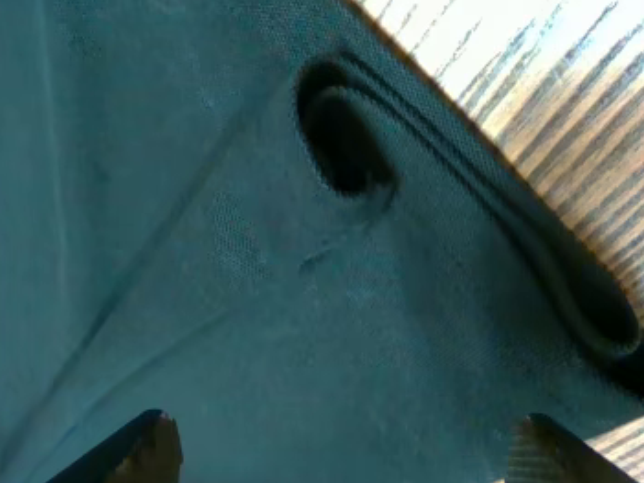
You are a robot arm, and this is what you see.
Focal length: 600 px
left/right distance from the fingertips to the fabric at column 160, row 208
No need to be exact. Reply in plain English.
Measured left/right from the fingertips, the fabric at column 160, row 208 sits 6 centimetres to the left.
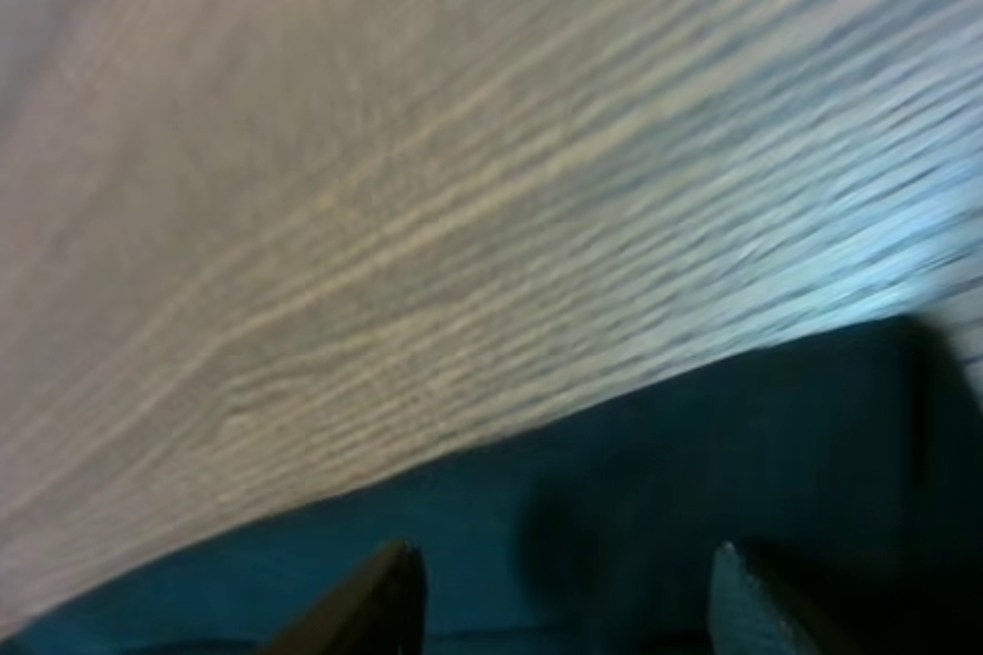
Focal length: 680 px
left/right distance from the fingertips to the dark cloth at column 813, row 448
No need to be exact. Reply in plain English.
Measured left/right from the fingertips, the dark cloth at column 813, row 448 sits 4 centimetres to the right.
